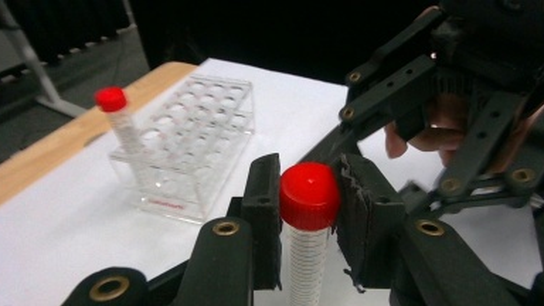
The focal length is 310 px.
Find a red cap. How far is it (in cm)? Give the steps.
Pixel: (111, 98)
Edge pixels: (98, 105), (122, 93)
Size in pixels = sqrt((122 - 98)**2 + (105 - 93)**2) = 27 px
Real size ~ 1.9 cm
Distance from the camera = focal length * real size / size in pixels = 310 * 1.9 / 27 = 21.8 cm
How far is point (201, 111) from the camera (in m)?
0.319
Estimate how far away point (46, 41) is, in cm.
184.2
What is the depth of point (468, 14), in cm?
13.6
